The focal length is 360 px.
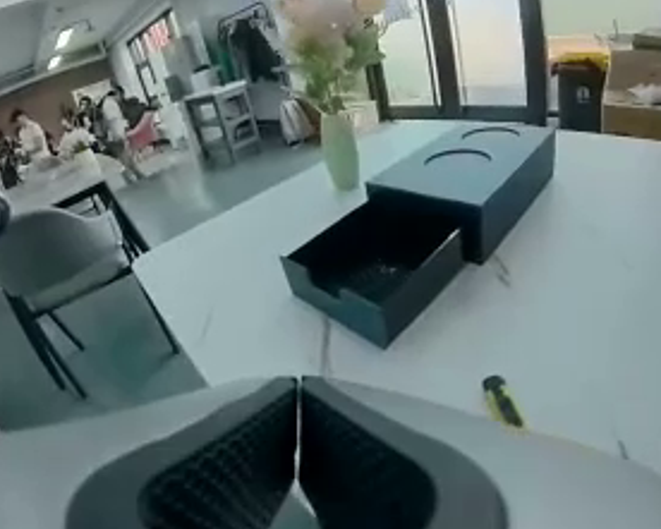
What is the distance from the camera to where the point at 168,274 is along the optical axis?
0.48 m

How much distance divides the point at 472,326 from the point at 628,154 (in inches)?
17.66

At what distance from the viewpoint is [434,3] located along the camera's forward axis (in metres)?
2.56

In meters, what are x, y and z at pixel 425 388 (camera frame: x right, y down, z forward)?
(0.071, 0.094, 0.269)

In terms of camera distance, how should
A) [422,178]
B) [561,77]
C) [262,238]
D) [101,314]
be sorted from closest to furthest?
[422,178], [262,238], [101,314], [561,77]

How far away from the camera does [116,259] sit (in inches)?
49.59

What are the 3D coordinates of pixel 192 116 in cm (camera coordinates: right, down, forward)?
(-159.0, -168.4, 373.7)

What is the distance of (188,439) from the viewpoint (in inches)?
2.93

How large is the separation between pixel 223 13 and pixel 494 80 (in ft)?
10.93

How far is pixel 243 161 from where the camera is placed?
11.608 feet

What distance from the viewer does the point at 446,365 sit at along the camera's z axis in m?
0.28

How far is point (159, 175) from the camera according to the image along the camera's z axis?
12.671 feet

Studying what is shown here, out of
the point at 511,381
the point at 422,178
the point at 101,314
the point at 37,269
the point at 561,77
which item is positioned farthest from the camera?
the point at 561,77

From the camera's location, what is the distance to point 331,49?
0.39m

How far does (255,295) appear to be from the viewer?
0.41 m

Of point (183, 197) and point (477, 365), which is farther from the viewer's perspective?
point (183, 197)

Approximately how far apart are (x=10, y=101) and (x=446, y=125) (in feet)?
20.33

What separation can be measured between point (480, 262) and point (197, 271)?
34.9cm

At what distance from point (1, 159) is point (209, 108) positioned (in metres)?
2.94

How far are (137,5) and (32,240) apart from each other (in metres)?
5.47

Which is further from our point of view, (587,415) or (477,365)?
(477,365)

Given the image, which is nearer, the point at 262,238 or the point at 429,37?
the point at 262,238

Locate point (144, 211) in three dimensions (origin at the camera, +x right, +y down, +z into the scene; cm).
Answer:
(-167.2, -43.9, 298.9)
